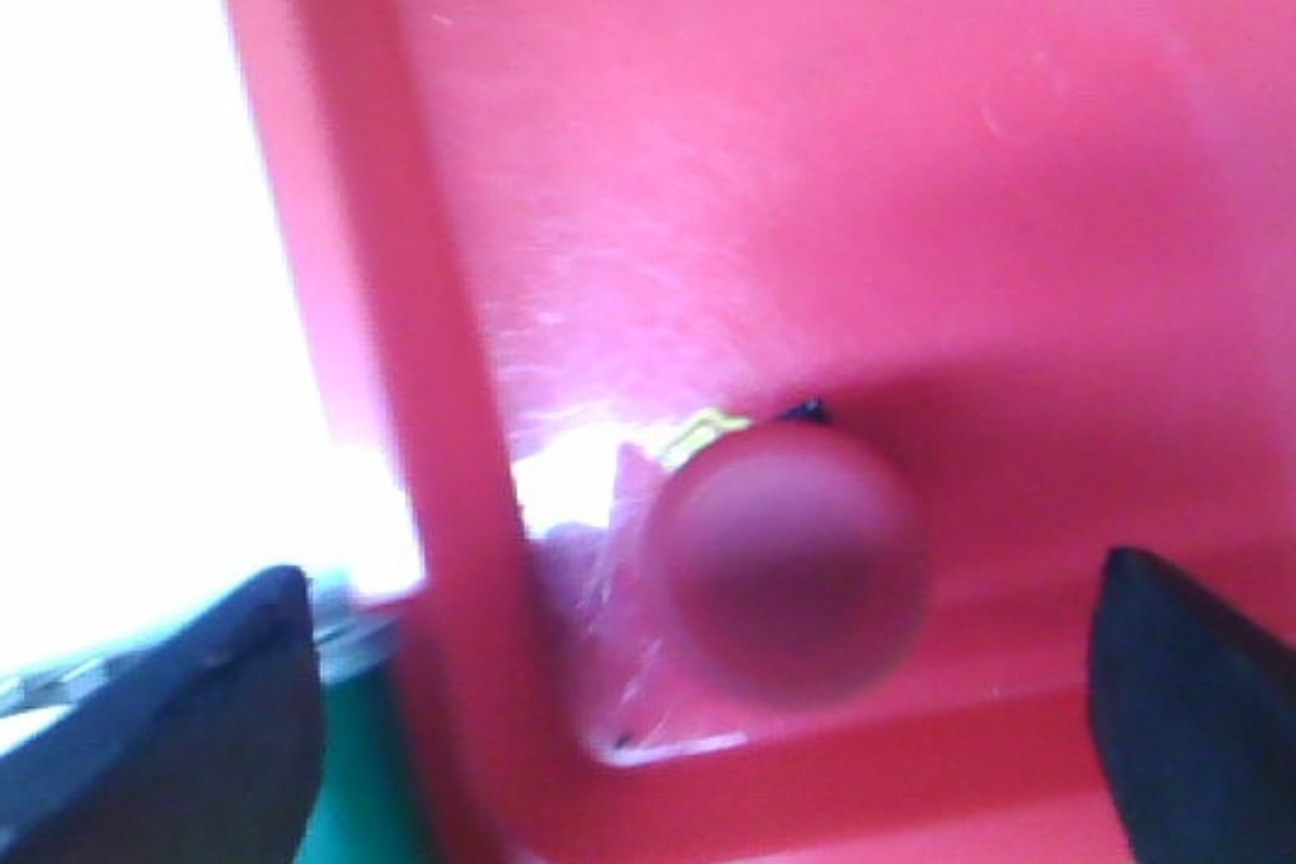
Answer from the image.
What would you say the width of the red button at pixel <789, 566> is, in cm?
Around 3.8 cm, I'd say.
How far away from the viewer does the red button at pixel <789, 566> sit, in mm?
Somewhere near 155 mm.
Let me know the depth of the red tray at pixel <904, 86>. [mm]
Somewhere near 228 mm.
